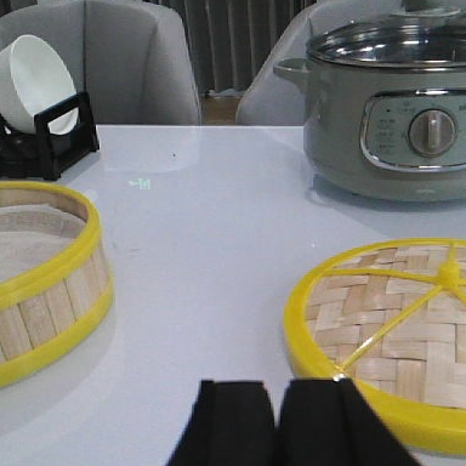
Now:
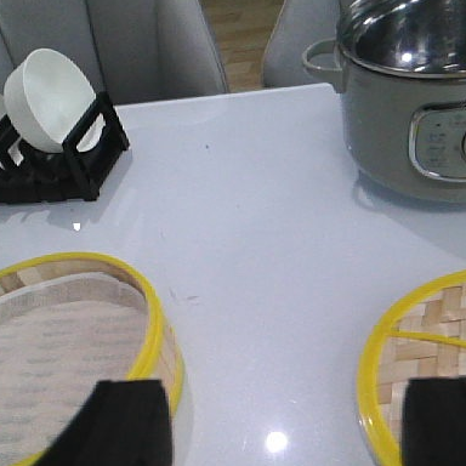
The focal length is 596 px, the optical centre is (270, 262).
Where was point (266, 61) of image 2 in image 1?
[241, 108]
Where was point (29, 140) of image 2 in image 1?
[5, 114]
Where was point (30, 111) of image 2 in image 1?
[13, 84]
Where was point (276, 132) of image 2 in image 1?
[241, 152]
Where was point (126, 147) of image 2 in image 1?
[96, 149]
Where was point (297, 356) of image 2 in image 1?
[231, 296]
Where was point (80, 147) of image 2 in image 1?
[52, 128]
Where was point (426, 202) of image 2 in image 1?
[373, 203]
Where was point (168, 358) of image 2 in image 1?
[99, 272]
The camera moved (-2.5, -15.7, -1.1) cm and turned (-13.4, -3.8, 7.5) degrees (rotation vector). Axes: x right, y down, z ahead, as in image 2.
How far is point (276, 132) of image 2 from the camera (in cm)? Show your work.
In image 1: (241, 152)
Lens distortion: small
Corrected for the turn = (241, 152) rotated by (13.4, 3.8, -7.5) degrees = (255, 2)
Parallax in y = 2 − 132 = -130 px
Pixels from centre = 2 − 262 = -260 px
Depth = (focal length × move down − pixels from centre × move ahead) ÷ parallax = (596 × (-15.7) − (-260) × (-1.1)) ÷ (-130) = (-9357.2 − 286) ÷ (-130) = -9643.2 ÷ (-130) = 74.2 cm
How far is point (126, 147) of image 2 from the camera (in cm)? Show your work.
In image 1: (96, 149)
Lens distortion: small
Corrected for the turn = (96, 149) rotated by (13.4, 3.8, -7.5) degrees = (104, 22)
Parallax in y = 22 − 147 = -125 px
Pixels from centre = 22 − 262 = -240 px
Depth = (focal length × move down − pixels from centre × move ahead) ÷ parallax = (596 × (-15.7) − (-240) × (-1.1)) ÷ (-125) = (-9357.2 − 264) ÷ (-125) = -9621.2 ÷ (-125) = 77.0 cm
